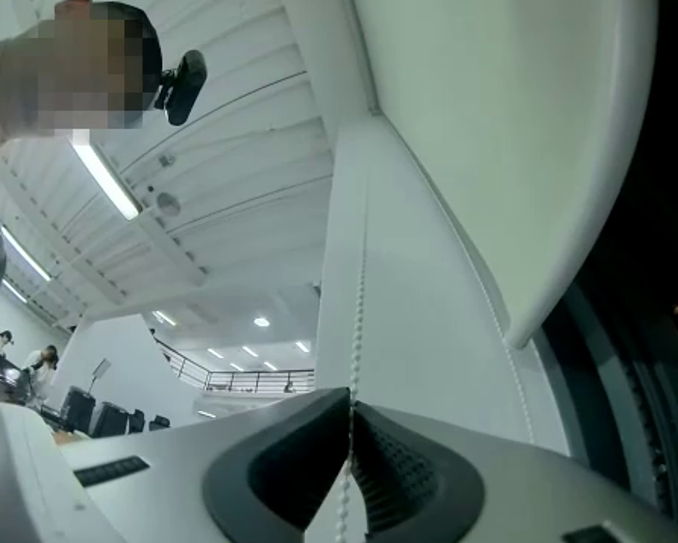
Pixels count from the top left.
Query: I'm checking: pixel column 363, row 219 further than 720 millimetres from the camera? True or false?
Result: false
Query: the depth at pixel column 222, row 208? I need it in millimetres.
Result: 1677 millimetres
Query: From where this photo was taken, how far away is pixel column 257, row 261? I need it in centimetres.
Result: 208.7 centimetres
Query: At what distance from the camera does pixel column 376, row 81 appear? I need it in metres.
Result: 0.776 metres
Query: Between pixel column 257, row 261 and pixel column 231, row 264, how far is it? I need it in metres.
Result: 0.284 metres
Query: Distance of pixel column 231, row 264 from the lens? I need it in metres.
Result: 2.127 metres
